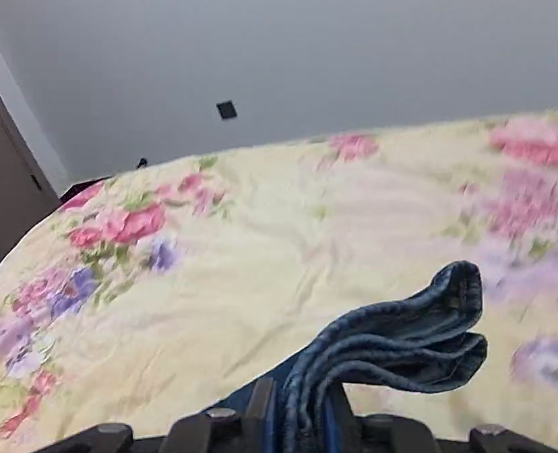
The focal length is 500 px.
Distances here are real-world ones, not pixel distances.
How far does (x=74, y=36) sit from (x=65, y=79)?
0.979ft

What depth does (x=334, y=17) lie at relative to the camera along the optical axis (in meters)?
1.81

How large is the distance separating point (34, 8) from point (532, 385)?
8.969 ft

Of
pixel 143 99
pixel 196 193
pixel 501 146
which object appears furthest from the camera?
pixel 143 99

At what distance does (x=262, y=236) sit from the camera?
80.7 centimetres

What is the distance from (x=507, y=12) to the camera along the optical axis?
60.69 inches

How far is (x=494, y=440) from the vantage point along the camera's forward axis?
80 mm

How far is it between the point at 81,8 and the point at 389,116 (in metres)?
1.55

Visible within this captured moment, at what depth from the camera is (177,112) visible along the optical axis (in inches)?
93.61

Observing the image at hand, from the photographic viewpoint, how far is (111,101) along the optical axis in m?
2.49

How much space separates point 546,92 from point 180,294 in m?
1.57

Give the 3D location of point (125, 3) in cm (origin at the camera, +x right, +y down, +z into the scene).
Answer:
(-70.0, -102.8, 207.8)

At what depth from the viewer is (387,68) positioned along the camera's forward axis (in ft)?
6.09

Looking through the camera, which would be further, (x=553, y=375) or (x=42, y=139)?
(x=42, y=139)

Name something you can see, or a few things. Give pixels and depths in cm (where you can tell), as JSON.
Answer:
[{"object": "bed", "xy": [307, 258], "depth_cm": 72.0}, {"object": "pants", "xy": [401, 352]}]

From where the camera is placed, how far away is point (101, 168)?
2846 mm

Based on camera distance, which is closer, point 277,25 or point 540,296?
point 540,296

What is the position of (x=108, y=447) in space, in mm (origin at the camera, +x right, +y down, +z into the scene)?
(-31, 38, 80)
